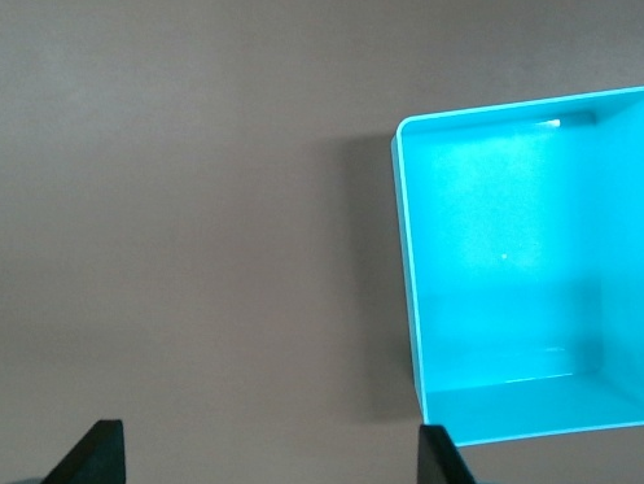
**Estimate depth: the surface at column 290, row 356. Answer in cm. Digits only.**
58.1

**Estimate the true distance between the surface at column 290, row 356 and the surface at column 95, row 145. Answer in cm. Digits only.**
32.1

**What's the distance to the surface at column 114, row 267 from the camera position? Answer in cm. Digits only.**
56.2

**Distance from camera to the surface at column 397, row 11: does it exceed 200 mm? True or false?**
True.

